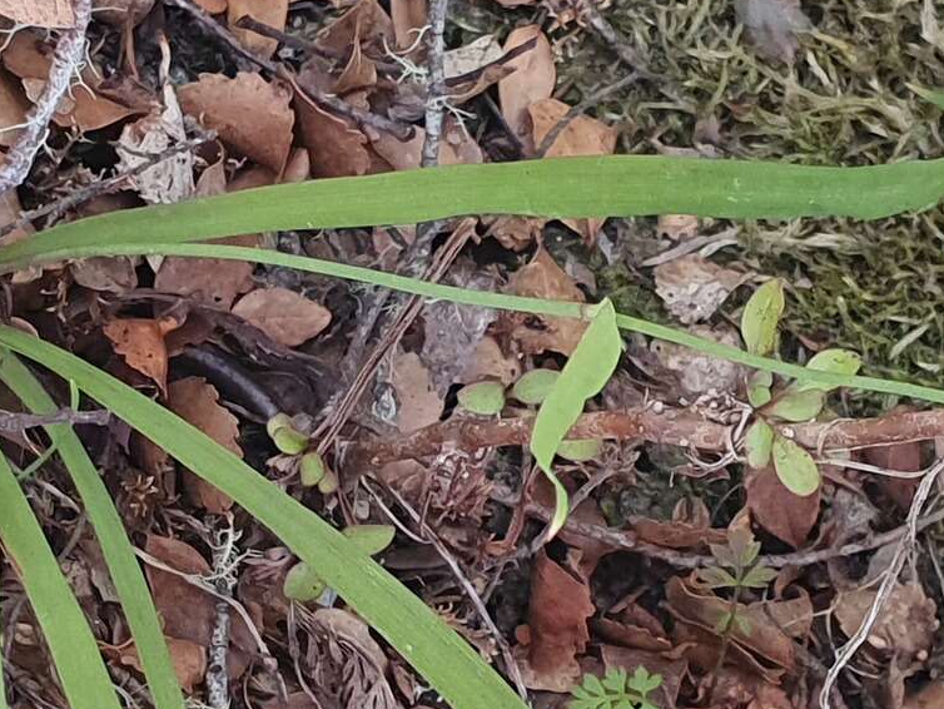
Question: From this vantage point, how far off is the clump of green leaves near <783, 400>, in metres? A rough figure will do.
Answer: 0.24

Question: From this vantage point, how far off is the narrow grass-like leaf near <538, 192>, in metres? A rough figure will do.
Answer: 0.24

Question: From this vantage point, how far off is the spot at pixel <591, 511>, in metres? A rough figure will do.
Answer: 0.30

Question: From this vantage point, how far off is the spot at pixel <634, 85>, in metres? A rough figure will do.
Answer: 0.30

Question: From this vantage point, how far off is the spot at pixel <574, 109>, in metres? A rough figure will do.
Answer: 0.30

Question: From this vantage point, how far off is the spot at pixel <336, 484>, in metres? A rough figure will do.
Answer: 0.28

